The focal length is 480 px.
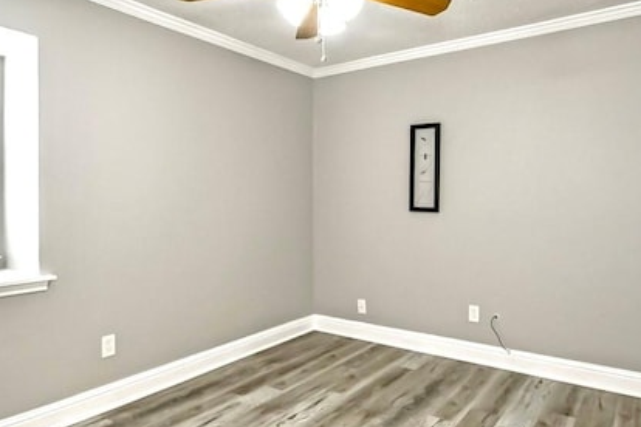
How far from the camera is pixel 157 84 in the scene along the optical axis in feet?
10.3

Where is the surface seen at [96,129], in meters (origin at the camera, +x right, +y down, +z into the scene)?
(-1.30, -0.50, 2.85)

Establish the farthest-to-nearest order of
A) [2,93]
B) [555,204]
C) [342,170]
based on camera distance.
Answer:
[342,170] > [555,204] > [2,93]

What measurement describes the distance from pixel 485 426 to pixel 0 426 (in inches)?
98.2

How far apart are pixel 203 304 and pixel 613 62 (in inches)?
127

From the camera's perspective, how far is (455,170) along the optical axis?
3673mm

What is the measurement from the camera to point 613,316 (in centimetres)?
303

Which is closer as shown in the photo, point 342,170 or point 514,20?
point 514,20

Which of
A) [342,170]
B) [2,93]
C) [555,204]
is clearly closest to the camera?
[2,93]

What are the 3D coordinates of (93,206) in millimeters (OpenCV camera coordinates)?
(-1316, -45, 2858)

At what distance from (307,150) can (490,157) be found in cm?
167

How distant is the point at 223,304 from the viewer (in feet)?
12.0

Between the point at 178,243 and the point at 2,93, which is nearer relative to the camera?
the point at 2,93

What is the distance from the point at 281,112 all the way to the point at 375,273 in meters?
1.61

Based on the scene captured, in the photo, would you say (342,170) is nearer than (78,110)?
No

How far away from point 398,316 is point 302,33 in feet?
8.27

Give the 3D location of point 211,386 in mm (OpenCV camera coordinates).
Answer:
(-715, 1139, 3251)

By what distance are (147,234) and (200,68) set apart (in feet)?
4.04

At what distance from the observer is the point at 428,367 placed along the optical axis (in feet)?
11.6

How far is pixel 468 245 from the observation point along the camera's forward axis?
363 cm

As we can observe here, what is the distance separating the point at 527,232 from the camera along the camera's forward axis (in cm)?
335

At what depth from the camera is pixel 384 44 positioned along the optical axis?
366 cm

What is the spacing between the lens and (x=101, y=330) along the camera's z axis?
292cm
